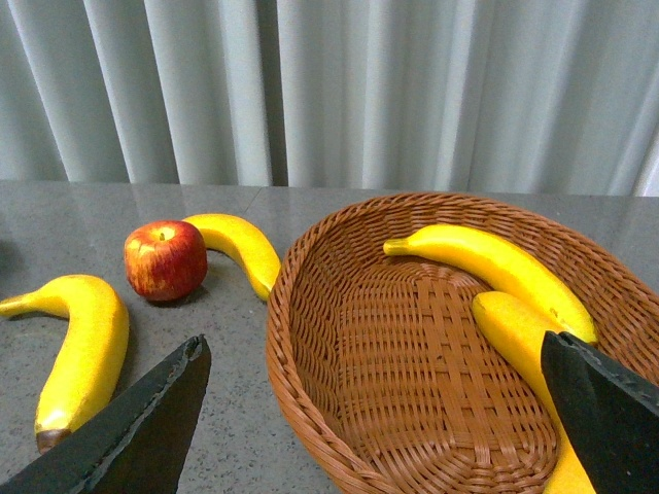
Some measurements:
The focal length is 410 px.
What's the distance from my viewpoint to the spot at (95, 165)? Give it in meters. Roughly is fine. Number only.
0.66
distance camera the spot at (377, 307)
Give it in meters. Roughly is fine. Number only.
0.35
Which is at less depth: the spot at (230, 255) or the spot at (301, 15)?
spot at (230, 255)
